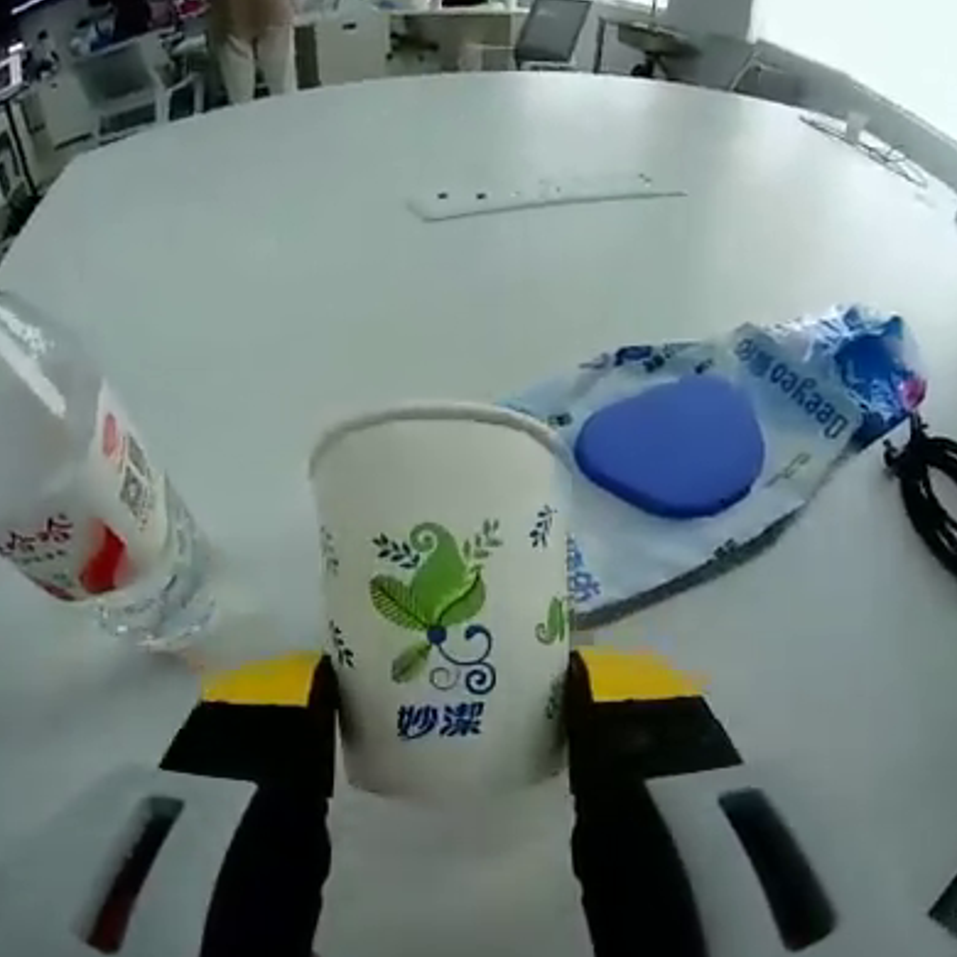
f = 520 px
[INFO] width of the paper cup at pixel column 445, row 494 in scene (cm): 4.9
